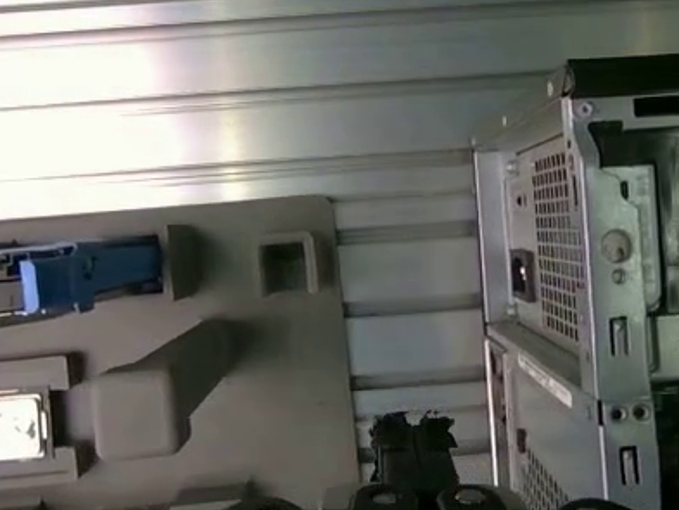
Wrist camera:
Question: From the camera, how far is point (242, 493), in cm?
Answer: Depth: 36.3 centimetres.

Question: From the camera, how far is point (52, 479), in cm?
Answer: Depth: 36.5 centimetres.

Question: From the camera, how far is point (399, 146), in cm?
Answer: Depth: 37.0 centimetres.

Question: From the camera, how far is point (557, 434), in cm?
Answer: Depth: 24.6 centimetres.

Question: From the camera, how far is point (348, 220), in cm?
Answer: Depth: 37.3 centimetres.

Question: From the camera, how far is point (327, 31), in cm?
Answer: Depth: 36.9 centimetres.

